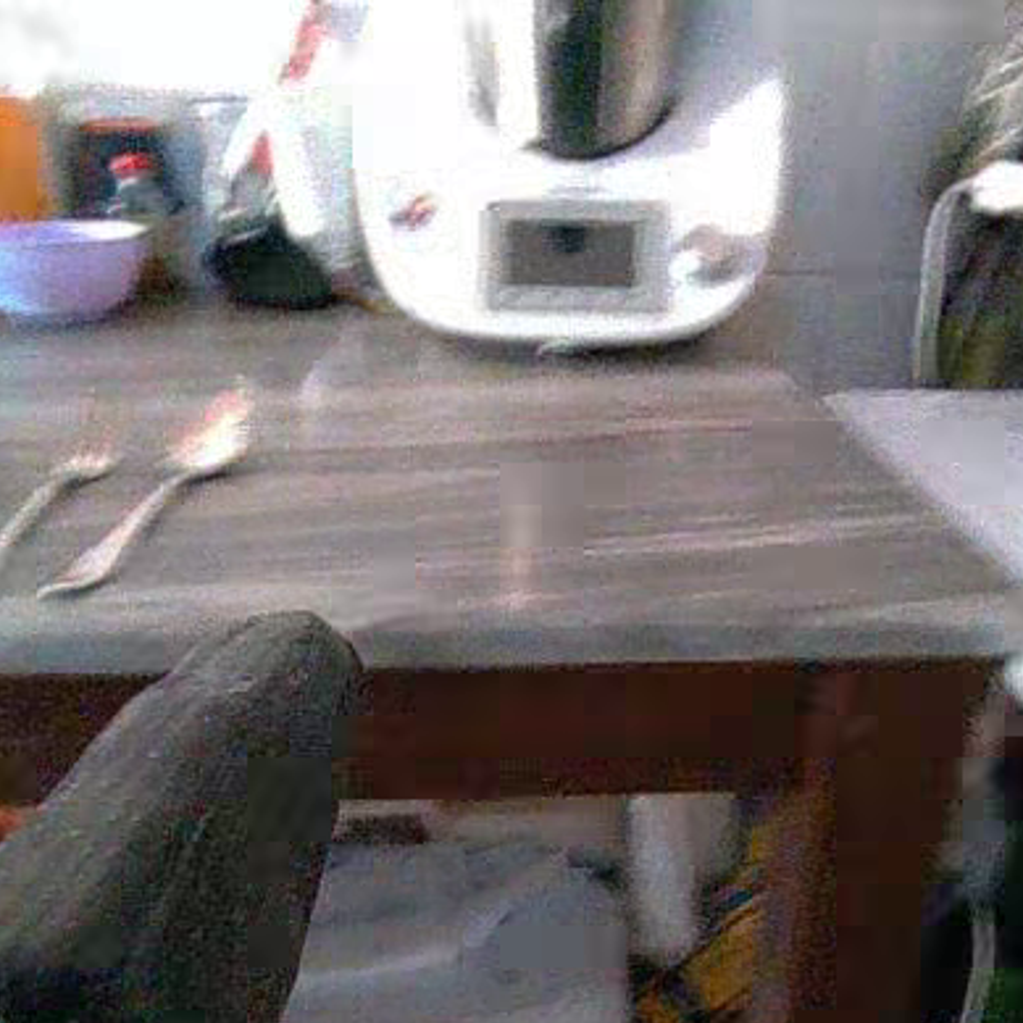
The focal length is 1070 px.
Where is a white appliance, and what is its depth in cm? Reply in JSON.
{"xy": [498, 237], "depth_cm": 71.3}
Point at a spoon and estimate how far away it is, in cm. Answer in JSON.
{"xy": [219, 435], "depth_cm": 48.7}
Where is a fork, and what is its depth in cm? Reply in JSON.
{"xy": [95, 453], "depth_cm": 49.8}
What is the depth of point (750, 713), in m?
0.422
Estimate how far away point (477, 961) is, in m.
0.847
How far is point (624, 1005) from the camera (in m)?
0.822
